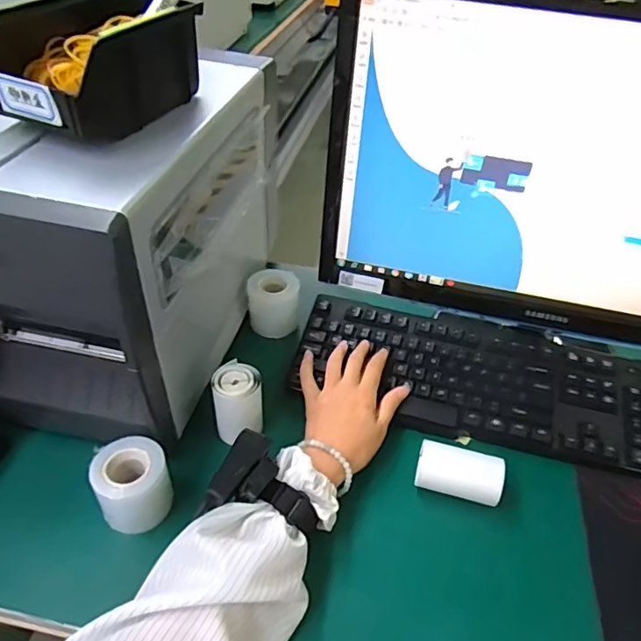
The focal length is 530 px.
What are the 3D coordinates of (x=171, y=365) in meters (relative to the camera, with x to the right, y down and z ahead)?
(-0.135, 0.041, 0.487)

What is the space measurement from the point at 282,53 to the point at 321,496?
49.97 inches

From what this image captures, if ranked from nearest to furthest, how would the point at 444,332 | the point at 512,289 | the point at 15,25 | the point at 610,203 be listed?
the point at 15,25
the point at 610,203
the point at 512,289
the point at 444,332

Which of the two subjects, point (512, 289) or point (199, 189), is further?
point (512, 289)

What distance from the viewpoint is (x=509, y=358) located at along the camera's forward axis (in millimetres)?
597

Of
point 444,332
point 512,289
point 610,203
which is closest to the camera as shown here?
point 610,203

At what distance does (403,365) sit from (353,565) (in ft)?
0.72

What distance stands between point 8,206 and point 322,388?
0.32 meters

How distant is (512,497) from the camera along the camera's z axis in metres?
0.50

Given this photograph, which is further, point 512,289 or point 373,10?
point 512,289

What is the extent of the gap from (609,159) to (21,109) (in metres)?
0.49

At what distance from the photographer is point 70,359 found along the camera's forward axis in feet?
1.59

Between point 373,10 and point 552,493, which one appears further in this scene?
point 552,493

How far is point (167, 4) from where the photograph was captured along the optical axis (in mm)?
452

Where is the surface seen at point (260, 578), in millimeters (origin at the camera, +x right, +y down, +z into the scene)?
(-42, 185, 382)

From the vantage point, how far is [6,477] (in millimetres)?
507

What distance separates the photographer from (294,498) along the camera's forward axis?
44.5cm

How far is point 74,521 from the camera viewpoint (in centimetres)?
51.3

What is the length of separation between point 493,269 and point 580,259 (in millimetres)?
85

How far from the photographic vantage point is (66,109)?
15.07 inches

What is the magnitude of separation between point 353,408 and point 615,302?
0.29 m

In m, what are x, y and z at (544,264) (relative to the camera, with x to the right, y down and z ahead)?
(0.233, -0.058, 0.538)

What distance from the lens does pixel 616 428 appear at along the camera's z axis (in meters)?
0.54
